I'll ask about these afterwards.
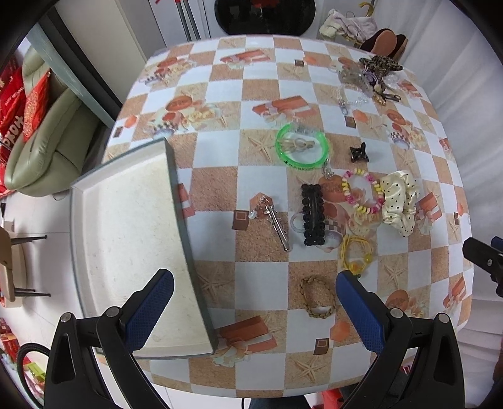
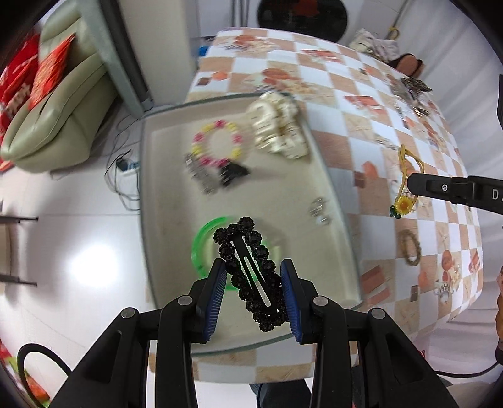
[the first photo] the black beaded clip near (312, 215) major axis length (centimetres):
8.1
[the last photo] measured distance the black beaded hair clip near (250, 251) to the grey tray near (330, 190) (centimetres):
13.7
